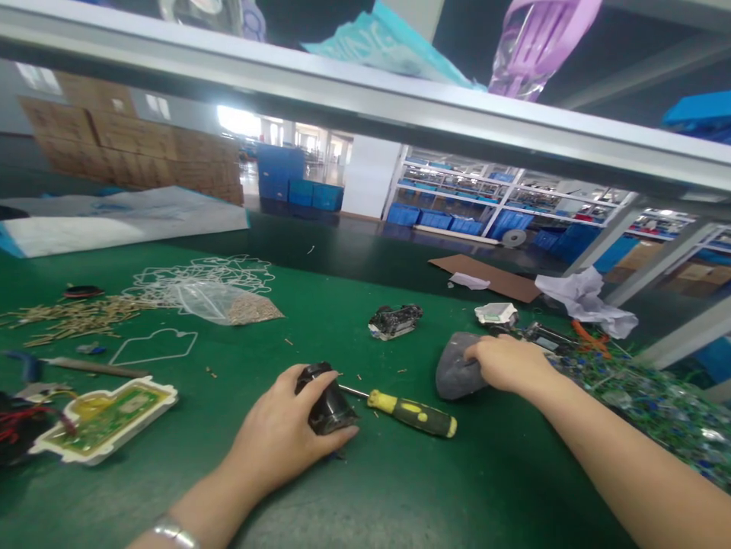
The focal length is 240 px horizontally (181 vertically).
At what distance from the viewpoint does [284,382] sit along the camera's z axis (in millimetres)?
269

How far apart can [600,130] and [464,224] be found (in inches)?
170.54

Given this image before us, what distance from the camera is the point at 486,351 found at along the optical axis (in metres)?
0.276

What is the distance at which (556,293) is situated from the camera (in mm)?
648

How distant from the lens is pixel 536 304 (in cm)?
71.9

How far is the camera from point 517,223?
13.318 feet

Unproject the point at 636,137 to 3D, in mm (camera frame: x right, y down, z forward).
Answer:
(302, -203, 243)

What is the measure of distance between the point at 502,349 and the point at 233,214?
0.916m

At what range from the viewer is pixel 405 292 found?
654mm

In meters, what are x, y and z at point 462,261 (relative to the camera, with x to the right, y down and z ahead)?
(0.383, -0.068, 0.913)

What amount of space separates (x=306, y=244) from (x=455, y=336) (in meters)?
3.688

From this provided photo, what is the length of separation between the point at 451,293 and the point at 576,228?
4.631 m

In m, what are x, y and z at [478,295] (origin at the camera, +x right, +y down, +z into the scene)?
(0.343, 0.083, 0.701)

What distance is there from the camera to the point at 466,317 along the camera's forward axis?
0.567 m

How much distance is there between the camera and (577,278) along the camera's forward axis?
2.011 ft

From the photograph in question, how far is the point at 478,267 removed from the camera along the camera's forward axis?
0.888 m
